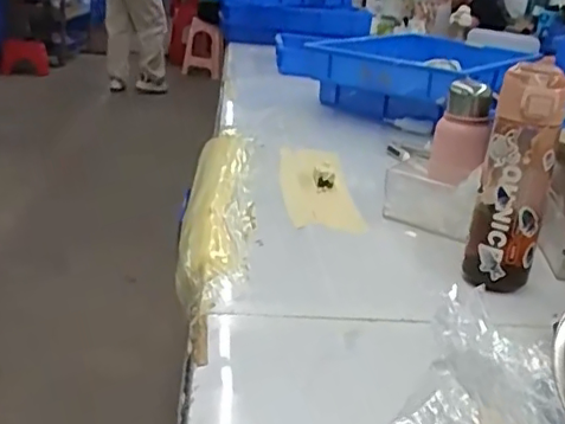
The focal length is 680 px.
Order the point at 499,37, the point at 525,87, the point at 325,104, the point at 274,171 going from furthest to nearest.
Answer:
the point at 499,37 > the point at 325,104 > the point at 274,171 > the point at 525,87

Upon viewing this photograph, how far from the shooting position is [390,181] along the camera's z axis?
0.909 m

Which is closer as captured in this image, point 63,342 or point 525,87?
point 525,87

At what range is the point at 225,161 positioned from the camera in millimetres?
1082

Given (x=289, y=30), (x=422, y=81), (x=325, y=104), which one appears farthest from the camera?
(x=289, y=30)

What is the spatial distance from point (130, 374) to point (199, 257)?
1304mm

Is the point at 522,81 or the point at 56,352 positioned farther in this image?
the point at 56,352

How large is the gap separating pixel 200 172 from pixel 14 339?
1.332 m

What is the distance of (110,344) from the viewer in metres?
2.071

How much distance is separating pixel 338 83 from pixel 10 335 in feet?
4.289

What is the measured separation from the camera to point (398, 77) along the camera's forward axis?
1.362 metres

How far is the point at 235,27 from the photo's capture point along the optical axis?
2540 mm

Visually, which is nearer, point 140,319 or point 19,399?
point 19,399

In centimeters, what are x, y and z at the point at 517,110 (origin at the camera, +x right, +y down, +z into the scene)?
(23.8, -10.3, 67.8)

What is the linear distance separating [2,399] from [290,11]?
4.964ft

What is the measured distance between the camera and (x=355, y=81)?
1.439 meters

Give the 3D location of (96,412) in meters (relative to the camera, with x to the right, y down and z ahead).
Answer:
(-0.511, 0.553, 1.888)

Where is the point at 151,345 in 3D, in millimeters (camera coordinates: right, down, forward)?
(-395, 401, 2055)

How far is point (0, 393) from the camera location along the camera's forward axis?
1.904 metres

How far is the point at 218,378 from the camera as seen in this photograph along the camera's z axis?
22.42 inches

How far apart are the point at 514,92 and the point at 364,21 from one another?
76.04 inches

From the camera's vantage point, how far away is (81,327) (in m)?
2.128

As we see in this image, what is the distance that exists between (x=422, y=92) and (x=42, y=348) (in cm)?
139.3
